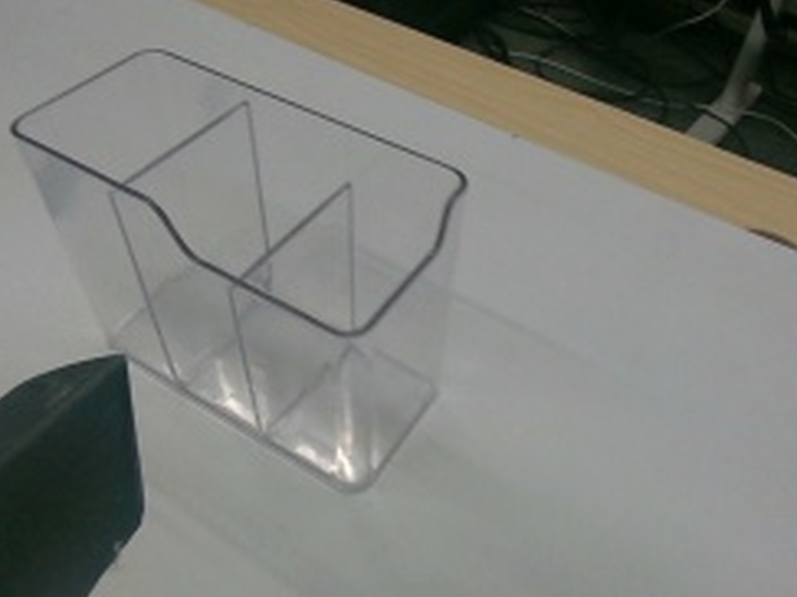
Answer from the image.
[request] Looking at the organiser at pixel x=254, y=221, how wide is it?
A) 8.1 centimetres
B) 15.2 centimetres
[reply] B
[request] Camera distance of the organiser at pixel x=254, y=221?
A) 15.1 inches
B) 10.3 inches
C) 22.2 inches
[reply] B
